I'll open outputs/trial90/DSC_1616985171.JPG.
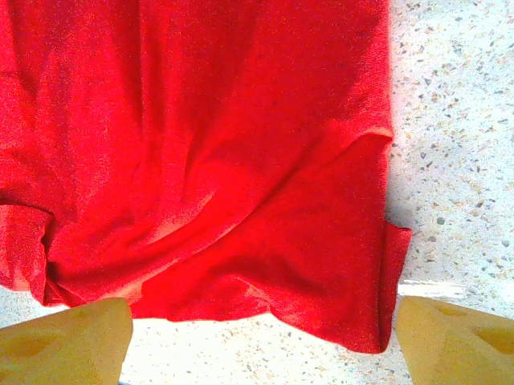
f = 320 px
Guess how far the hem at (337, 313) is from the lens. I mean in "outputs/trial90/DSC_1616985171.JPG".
18.2 centimetres.
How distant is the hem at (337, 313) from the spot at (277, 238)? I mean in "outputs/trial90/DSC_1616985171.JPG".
5.5 centimetres.
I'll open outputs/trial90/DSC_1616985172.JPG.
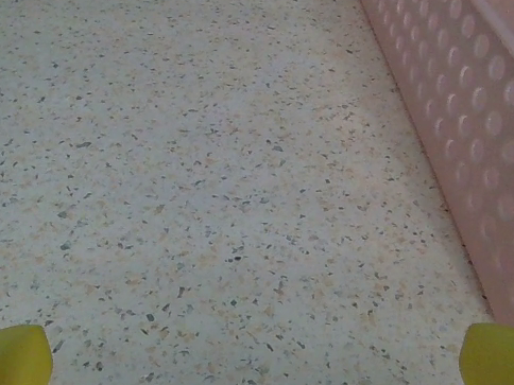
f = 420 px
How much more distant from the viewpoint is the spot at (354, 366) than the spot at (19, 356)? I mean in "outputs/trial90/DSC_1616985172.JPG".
7.3 centimetres.
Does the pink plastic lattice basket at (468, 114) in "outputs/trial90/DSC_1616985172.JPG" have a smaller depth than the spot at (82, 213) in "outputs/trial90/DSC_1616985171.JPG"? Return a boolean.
True
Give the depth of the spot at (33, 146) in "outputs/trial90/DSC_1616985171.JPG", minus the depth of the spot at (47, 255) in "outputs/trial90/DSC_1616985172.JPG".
12.6 centimetres.
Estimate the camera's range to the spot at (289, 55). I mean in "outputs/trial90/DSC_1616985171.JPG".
17.3 centimetres.
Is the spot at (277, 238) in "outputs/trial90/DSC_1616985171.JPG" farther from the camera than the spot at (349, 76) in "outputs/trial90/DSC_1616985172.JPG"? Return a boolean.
False
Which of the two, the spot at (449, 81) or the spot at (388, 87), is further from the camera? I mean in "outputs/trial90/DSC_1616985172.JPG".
The spot at (388, 87).
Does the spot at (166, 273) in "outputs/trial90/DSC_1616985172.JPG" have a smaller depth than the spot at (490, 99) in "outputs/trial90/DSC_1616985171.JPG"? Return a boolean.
False
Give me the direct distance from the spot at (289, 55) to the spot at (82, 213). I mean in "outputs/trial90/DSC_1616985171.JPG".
21.7 centimetres.
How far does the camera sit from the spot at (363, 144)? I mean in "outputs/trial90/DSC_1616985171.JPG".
16.1 centimetres.
